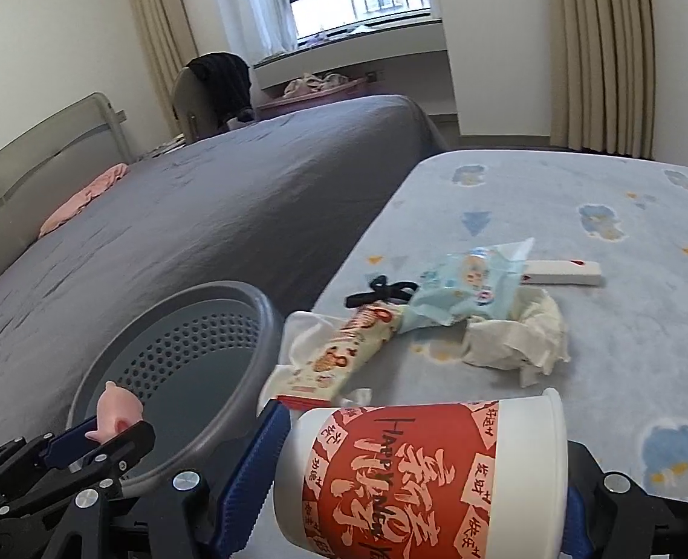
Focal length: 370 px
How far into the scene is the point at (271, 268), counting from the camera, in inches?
25.3
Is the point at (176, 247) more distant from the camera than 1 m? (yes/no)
no
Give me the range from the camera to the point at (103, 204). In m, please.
1.330
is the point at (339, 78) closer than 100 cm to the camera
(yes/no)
no
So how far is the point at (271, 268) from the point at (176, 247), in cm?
17.4
